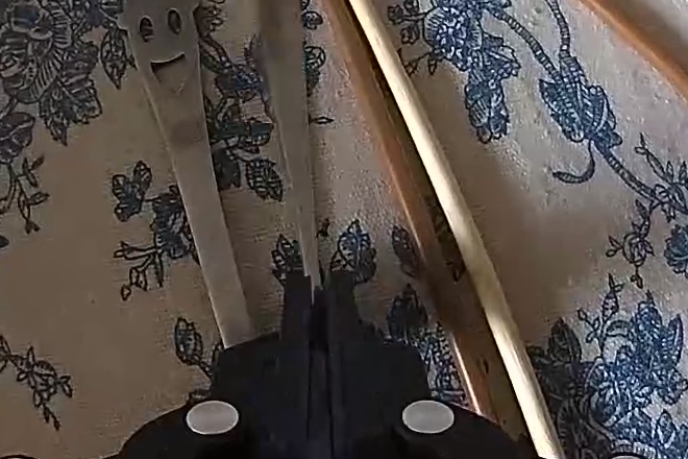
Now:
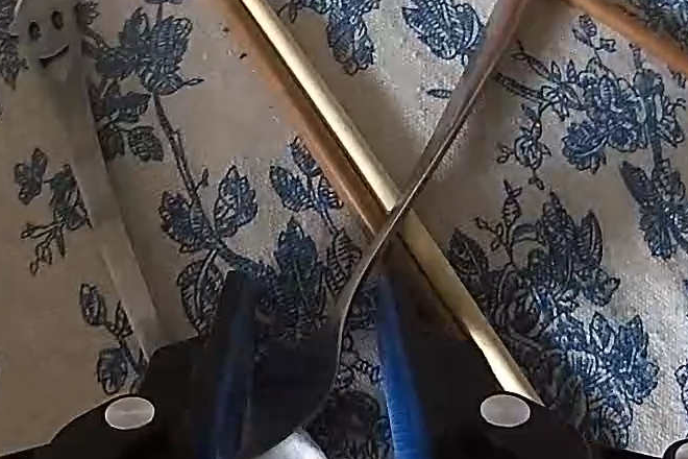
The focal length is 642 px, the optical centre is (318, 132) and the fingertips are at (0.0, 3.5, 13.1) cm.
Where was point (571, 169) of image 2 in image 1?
[669, 271]
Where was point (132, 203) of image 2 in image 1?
[244, 242]
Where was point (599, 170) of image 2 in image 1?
out of view
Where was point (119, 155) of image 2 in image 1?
[234, 187]
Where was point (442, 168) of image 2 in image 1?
[554, 254]
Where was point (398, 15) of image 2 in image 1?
[535, 87]
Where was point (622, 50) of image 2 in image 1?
out of view
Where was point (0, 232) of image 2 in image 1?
[89, 246]
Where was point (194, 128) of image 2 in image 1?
[318, 172]
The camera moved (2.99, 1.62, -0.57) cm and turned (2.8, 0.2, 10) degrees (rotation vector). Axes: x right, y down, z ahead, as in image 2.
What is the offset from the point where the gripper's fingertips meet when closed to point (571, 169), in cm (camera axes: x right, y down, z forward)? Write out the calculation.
In image 1: (669, 271)
Lens distortion: too large to triangulate
Depth by eye ≈ 13.8 cm
Right of the camera ≈ 5.8 cm
Down from the camera ≈ 0.8 cm
Offset = (right, down, depth) − fingertips = (5.8, 0.8, 13.8) − (0.0, 3.5, 13.1) = (5.8, -2.7, 0.7) cm
If I closed now, would that point be between the fingertips? no
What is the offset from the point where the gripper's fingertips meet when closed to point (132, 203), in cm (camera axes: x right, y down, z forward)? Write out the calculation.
In image 1: (244, 242)
Lens distortion: small
Corrected for the turn = (244, 242) rotated by (-2.8, -0.2, -10) degrees = (264, 286)
Disparity in x = 264 − 132 = 132 px
Pixels from centre = 264 − 318 = -54 px
Depth = (focal length × move right − pixels from centre × move ahead) / disparity = (642 × 2.99 − (-54) × (-0.57)) / 132 = (1919.58 − 30.78) / 132 = 1888.8 / 132 = 14.3 cm
Right of the camera ≈ -4.3 cm
Down from the camera ≈ 1.6 cm
Offset = (right, down, depth) − fingertips = (-4.3, 1.6, 14.3) − (0.0, 3.5, 13.1) = (-4.3, -1.9, 1.2) cm
If I closed now, would that point be between the fingertips? no
